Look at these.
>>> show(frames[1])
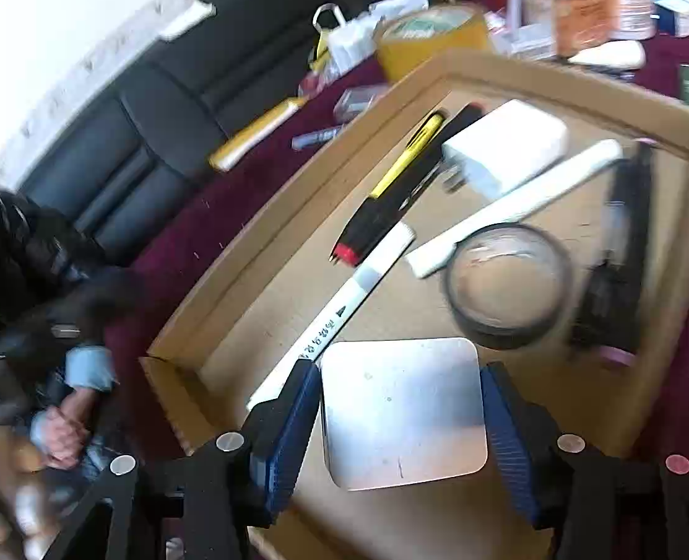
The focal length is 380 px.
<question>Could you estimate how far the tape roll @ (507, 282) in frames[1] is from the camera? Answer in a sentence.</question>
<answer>The depth is 169 mm.</answer>
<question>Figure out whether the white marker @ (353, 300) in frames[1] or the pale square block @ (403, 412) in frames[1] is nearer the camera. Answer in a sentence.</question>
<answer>It looks like the pale square block is nearer.</answer>
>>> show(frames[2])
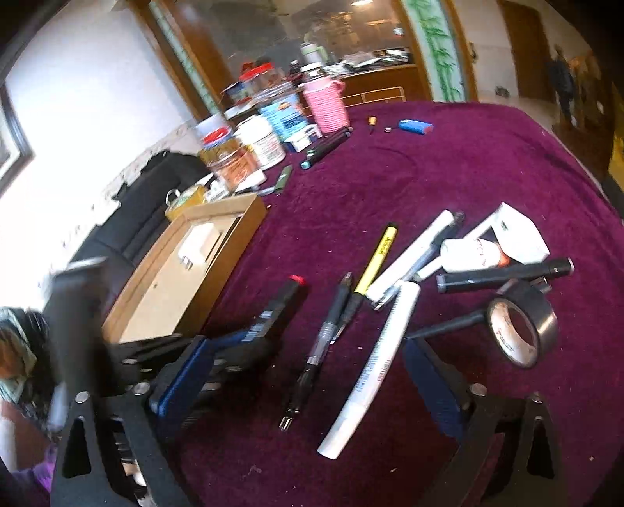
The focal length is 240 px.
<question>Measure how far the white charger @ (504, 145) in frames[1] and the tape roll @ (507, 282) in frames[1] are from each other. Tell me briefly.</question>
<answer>Straight line: 76 mm.</answer>
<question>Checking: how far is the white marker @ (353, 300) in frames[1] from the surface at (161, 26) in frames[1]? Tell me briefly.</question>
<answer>Around 1354 mm.</answer>
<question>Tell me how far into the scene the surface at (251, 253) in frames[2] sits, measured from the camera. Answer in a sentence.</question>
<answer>It's roughly 308 mm from the lens.</answer>
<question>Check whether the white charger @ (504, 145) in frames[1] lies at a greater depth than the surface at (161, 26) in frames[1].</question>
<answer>No.</answer>
